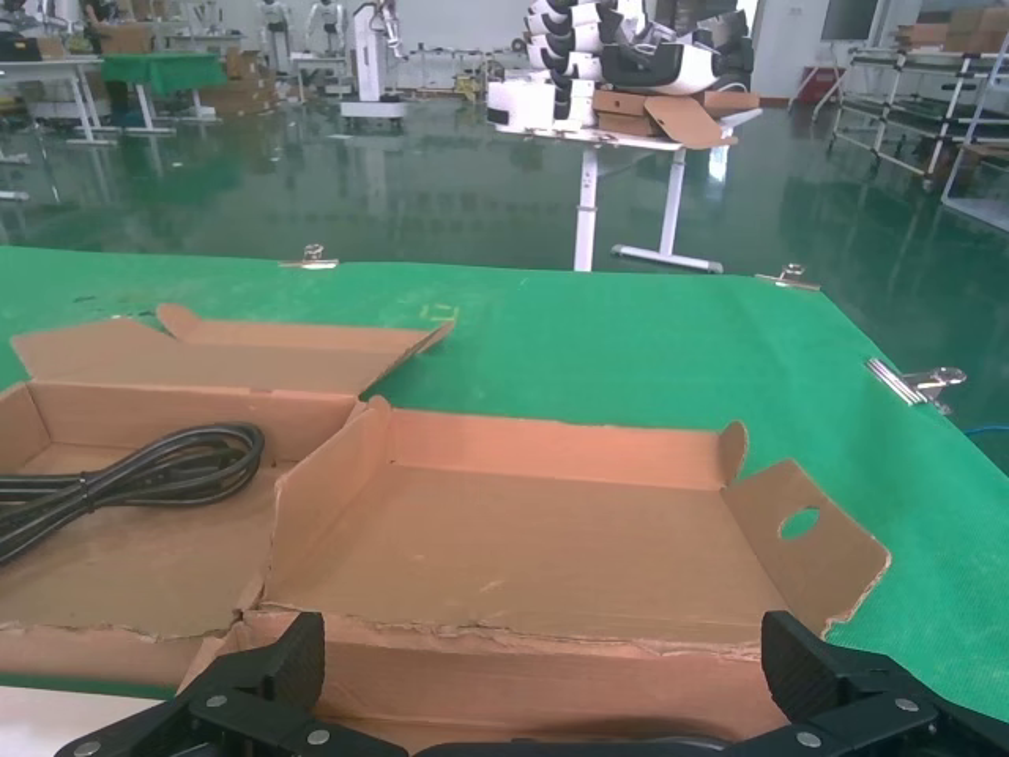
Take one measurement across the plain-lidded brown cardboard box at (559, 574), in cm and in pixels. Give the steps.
True size ≈ 25.1 cm
Edges: (271, 555), (864, 594)
Size in pixels = √((864 − 271)² + (594 − 555)²) = 594 px
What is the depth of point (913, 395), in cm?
49.9
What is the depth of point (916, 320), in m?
2.098
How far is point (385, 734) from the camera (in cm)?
25.4
